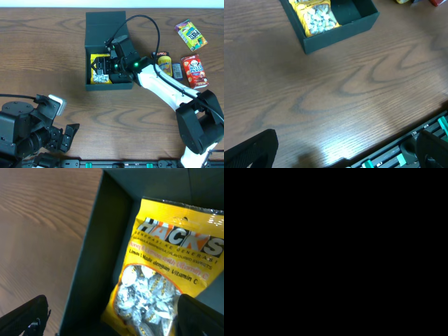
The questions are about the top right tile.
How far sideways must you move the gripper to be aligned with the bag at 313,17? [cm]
8.1cm to the left

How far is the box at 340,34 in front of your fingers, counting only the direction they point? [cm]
32.9cm

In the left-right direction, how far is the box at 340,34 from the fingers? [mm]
13mm to the left

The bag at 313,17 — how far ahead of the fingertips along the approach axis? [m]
0.353m

